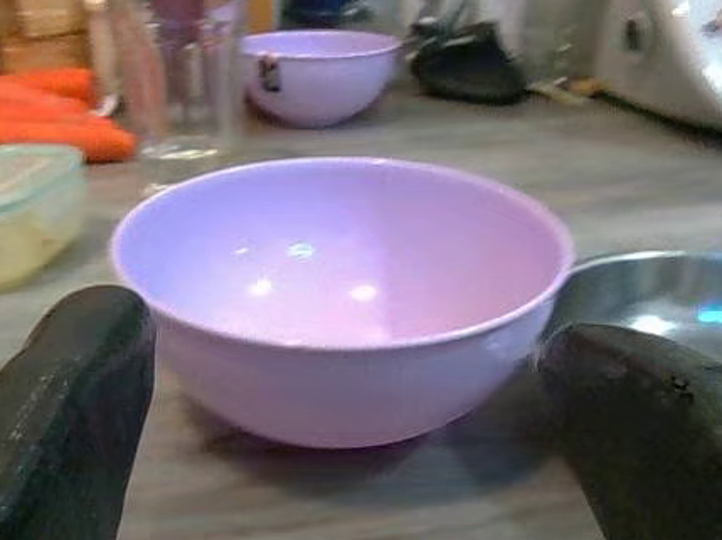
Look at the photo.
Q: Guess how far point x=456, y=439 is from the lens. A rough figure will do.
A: Somewhere near 0.22 metres.
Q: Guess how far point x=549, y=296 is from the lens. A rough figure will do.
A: Somewhere near 0.18 metres.
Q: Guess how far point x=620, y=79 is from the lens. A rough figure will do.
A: Somewhere near 0.63 metres.
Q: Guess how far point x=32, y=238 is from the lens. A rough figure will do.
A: Somewhere near 0.30 metres.
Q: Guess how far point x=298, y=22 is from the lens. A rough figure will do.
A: Somewhere near 0.65 metres.
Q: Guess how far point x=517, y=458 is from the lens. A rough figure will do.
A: Somewhere near 0.21 metres.
